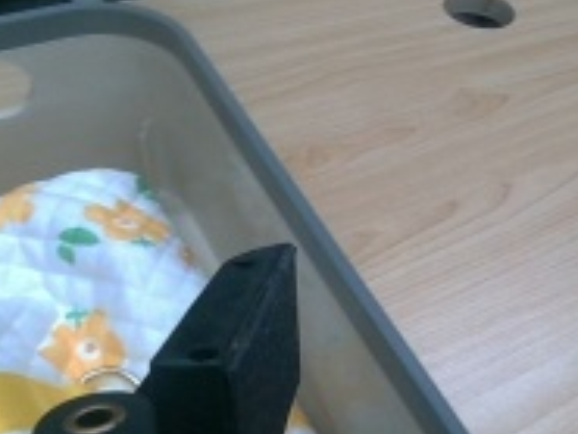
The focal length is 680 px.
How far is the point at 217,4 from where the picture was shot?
1.463ft

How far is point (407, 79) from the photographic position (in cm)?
39.6

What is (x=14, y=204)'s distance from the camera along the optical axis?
0.851 ft

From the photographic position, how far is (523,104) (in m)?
0.382

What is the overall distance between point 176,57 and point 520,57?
242 millimetres

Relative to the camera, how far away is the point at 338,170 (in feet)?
1.123

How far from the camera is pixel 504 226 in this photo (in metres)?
0.316

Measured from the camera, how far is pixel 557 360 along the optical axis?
0.263 meters

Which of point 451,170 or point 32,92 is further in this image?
point 451,170

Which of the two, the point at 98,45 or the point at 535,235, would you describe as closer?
the point at 98,45

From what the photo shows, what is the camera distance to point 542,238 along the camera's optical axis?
30.9 cm

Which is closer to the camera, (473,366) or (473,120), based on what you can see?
(473,366)

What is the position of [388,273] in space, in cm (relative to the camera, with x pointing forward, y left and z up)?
(29.7, -4.5, -2.5)

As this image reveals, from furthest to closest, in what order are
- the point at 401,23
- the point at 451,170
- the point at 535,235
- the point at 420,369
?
1. the point at 401,23
2. the point at 451,170
3. the point at 535,235
4. the point at 420,369

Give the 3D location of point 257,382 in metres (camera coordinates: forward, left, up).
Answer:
(0.082, 0.003, -0.020)

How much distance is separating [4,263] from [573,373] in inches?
8.55

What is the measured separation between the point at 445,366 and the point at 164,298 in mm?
112

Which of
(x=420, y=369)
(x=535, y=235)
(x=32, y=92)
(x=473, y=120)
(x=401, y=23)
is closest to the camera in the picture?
(x=420, y=369)

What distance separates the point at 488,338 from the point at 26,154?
20.2 centimetres

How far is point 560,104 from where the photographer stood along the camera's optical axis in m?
0.383

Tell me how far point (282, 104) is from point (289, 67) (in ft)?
0.116

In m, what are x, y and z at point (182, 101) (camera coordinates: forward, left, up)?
(0.276, 0.039, 0.044)

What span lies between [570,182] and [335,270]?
0.205 meters
